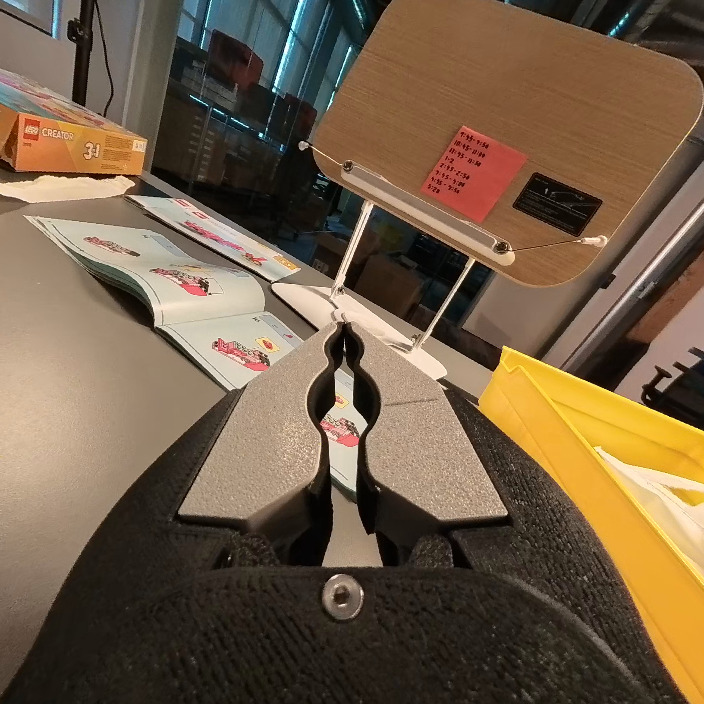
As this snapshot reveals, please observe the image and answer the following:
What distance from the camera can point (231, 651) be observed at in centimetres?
4.4

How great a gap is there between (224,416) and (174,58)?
4186mm

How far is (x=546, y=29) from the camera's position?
357mm

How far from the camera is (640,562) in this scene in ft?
0.438

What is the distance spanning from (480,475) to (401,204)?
1.172 feet

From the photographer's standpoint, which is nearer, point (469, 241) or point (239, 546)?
point (239, 546)

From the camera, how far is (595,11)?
91.30 inches

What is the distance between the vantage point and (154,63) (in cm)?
280.7

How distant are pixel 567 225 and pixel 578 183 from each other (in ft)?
0.135

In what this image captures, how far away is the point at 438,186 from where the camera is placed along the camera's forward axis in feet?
1.249

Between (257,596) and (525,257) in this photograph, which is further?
(525,257)

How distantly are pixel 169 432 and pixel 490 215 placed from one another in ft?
1.160

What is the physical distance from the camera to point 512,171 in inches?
14.21

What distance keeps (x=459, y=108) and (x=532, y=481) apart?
42.8 cm

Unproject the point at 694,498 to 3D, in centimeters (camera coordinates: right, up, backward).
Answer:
(24.9, -10.7, -25.6)

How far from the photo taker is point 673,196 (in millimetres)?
3203

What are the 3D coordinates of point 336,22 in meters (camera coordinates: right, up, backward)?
(-0.218, 4.639, -4.963)

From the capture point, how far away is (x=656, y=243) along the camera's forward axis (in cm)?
330.1

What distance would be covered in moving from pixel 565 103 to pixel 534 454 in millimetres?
351

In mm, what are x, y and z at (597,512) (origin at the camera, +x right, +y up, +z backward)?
(111, -73, -158)

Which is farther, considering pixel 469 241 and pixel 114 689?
pixel 469 241
